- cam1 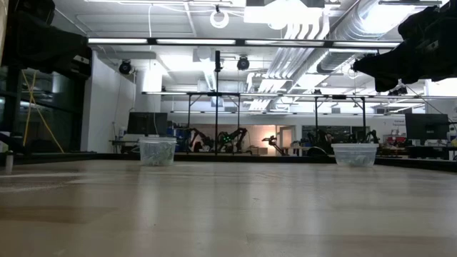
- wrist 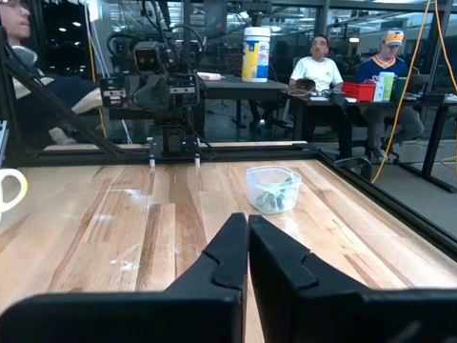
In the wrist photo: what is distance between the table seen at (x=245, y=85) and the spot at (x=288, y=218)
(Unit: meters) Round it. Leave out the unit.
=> 0.79
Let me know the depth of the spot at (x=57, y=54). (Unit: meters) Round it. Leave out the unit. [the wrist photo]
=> 3.25
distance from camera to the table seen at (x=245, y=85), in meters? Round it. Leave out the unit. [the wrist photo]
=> 1.19
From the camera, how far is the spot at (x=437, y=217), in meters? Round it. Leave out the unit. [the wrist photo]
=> 2.27
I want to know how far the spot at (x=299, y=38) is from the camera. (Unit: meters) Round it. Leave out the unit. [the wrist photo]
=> 3.49
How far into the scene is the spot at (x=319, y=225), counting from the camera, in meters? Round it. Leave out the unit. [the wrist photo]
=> 0.49
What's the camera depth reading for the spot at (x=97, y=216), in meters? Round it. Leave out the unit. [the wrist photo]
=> 0.50
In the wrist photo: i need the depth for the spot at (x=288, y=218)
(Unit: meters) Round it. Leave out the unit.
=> 0.51
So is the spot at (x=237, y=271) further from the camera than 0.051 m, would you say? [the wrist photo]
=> Yes.
